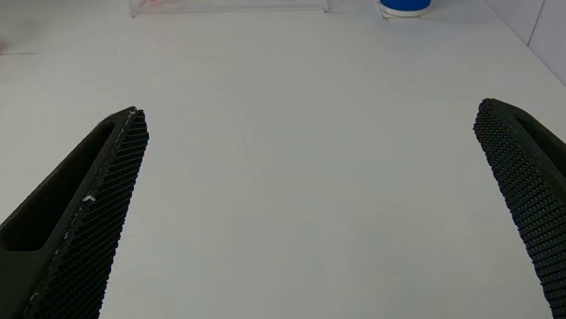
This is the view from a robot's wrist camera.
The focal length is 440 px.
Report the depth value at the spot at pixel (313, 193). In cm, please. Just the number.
29.6
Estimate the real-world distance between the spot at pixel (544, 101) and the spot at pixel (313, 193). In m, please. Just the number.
0.230
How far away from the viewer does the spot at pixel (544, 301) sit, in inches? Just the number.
9.3
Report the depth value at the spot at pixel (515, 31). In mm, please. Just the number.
468
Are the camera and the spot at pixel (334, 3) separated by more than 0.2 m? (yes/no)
yes
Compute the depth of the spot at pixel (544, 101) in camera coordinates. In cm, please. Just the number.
37.4
